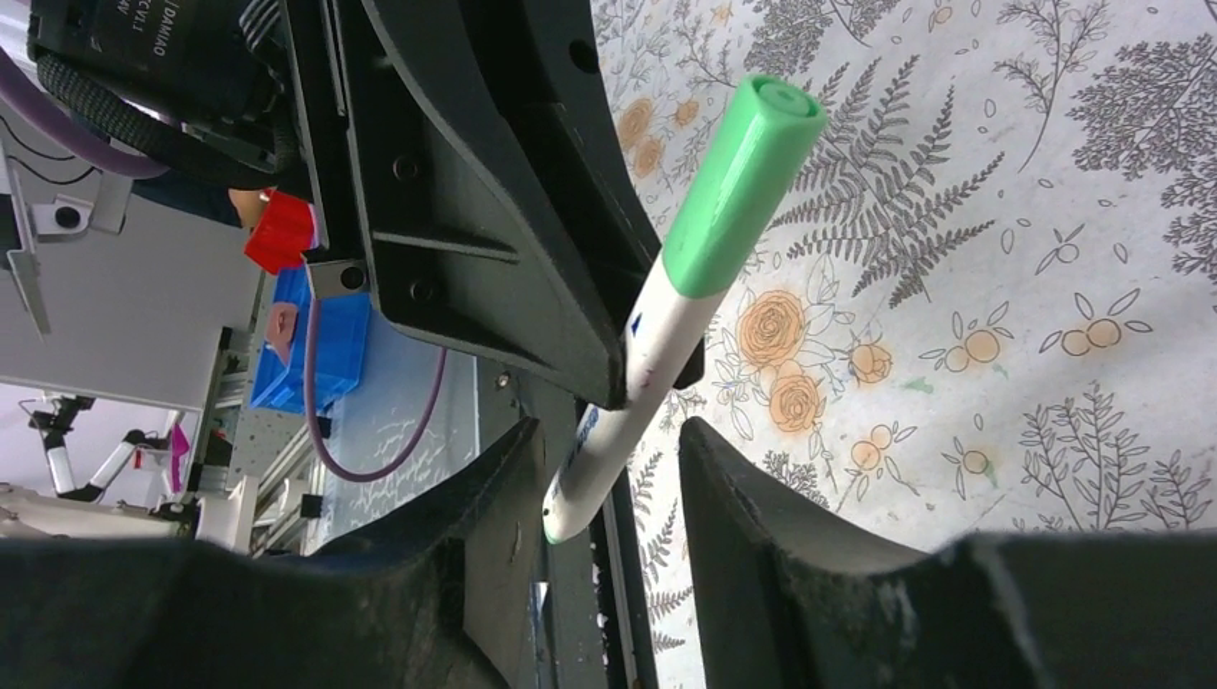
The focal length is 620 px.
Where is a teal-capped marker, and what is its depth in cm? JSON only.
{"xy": [775, 118], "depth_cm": 7.6}
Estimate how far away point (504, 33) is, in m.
0.144
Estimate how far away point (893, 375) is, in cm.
25.3
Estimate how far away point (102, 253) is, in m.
2.095
